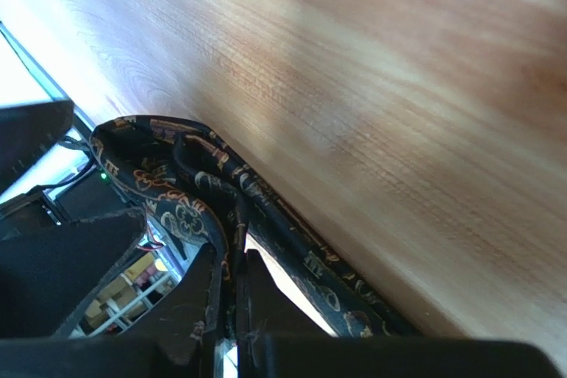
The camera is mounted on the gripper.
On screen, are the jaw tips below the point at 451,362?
no
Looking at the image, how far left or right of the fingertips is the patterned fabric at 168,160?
left 2.2 centimeters
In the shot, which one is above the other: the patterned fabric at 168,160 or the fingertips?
the patterned fabric at 168,160
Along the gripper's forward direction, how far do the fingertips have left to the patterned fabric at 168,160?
about 2.9 centimeters
